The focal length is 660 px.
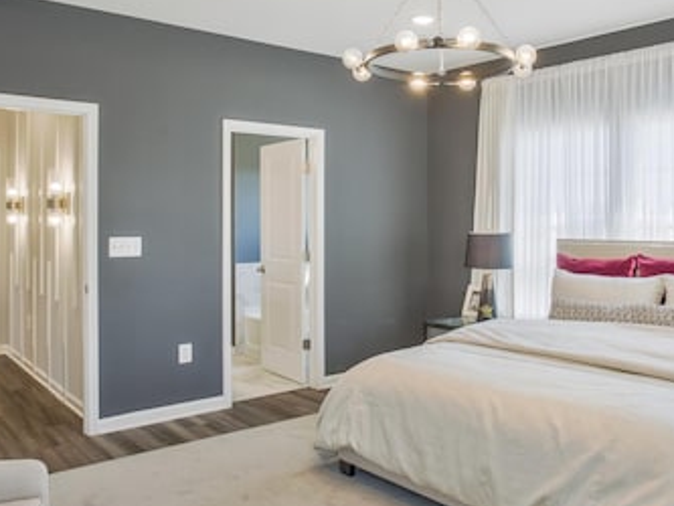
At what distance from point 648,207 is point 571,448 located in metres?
2.58

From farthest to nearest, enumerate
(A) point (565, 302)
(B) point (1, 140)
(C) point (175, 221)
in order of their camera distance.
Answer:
(B) point (1, 140) → (C) point (175, 221) → (A) point (565, 302)

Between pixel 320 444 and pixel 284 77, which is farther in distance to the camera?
pixel 284 77

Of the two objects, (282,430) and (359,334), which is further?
(359,334)

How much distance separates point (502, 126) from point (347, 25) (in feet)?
5.40

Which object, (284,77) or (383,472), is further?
(284,77)

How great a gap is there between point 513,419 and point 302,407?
103 inches

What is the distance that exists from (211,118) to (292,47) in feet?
3.05

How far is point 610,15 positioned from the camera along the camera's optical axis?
14.1ft

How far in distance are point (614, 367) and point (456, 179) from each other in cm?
323

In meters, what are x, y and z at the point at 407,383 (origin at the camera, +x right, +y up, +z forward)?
(0.35, -0.61, 3.23)

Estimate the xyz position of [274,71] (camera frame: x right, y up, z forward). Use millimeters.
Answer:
(-489, 1447, 5232)

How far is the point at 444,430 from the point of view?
2979 mm

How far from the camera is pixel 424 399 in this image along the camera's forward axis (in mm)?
3105

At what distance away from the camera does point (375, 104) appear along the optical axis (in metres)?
5.87

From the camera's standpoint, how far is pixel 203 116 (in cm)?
491

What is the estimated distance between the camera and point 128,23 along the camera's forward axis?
4.56 meters

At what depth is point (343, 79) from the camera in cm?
563

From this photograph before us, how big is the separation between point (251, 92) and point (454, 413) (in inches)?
124

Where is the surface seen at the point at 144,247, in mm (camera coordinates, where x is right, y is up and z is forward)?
(-1312, 51, 4749)

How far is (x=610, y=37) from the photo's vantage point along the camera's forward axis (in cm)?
470

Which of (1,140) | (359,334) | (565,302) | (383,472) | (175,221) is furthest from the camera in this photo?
(1,140)

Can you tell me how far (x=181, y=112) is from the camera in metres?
4.82
